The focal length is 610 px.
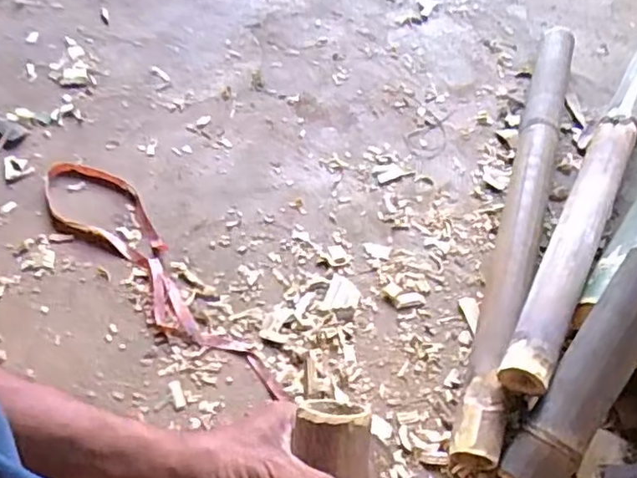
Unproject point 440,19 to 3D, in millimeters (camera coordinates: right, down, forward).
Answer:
(191, -341, 947)

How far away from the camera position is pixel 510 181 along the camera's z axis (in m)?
0.758

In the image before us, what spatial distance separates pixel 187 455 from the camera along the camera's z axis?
0.386 meters

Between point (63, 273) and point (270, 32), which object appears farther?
point (270, 32)

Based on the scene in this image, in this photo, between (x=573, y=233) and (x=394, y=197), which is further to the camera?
(x=394, y=197)

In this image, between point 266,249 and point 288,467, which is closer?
point 288,467

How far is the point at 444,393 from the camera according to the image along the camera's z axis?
0.610m

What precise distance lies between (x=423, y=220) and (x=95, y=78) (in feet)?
1.588

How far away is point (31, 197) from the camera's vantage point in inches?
28.76

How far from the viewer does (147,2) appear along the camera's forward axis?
0.924 meters

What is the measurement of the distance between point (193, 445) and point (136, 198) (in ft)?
1.315

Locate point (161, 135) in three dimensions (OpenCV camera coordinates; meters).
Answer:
(-0.202, -0.133, 0.790)

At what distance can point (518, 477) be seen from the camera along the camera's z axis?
52.3 centimetres

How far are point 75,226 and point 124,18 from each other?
0.370 meters

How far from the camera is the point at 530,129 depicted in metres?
0.761

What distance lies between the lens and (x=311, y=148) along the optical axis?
78.3cm

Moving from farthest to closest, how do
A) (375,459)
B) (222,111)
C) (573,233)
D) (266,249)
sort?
(222,111), (266,249), (573,233), (375,459)

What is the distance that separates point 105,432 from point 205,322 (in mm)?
267

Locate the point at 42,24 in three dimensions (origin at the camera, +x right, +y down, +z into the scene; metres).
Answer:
(-0.398, -0.308, 0.892)

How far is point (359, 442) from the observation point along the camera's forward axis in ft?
1.311

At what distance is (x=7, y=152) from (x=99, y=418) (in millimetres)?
497

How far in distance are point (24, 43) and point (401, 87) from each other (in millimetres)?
528

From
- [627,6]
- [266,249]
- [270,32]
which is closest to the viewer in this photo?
[266,249]
